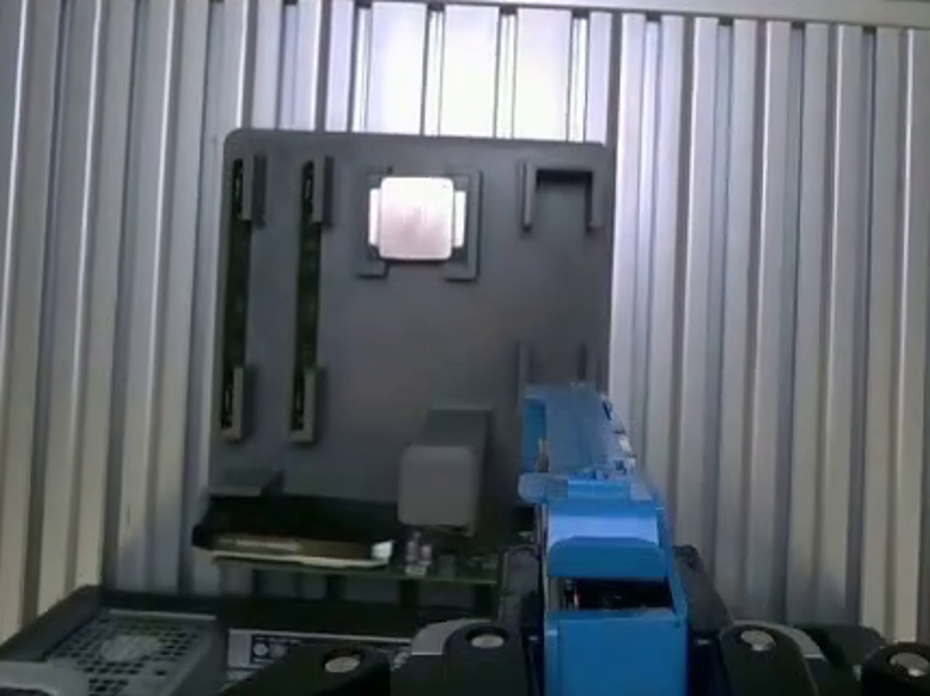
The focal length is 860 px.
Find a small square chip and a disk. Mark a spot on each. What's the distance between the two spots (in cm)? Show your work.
Small square chip: at (419, 217), depth ≈ 43.4 cm
Disk: at (601, 558), depth ≈ 11.4 cm
Gap across the image ≈ 8.5 cm
Depth gap = 43.4 − 11.4 = 32.0 cm
Distance = √(gap across the image² + depth gap²) = √(8.5² + 32.0²) = 33.1 cm
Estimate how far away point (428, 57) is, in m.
0.46
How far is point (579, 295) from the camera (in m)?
0.45
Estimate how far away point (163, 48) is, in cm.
45.4
